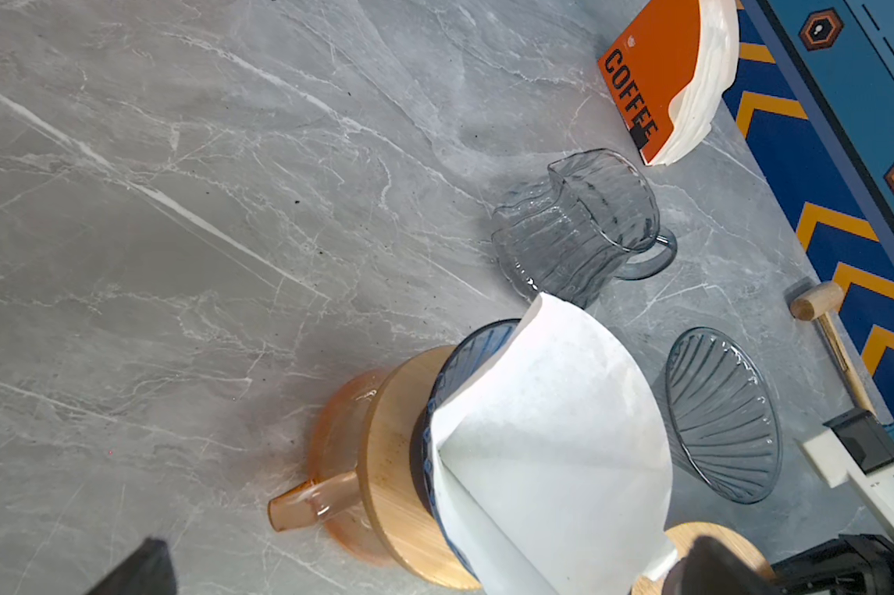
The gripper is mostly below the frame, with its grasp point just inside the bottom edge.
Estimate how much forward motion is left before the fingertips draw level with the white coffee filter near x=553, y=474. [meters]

0.101 meters.

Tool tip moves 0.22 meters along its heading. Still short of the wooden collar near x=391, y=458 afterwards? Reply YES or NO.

NO.

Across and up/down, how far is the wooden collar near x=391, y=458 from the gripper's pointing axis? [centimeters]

Left 1.5 centimeters, down 8.0 centimeters.

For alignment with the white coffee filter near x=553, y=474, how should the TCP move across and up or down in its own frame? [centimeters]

Right 5.4 centimeters, down 8.6 centimeters.

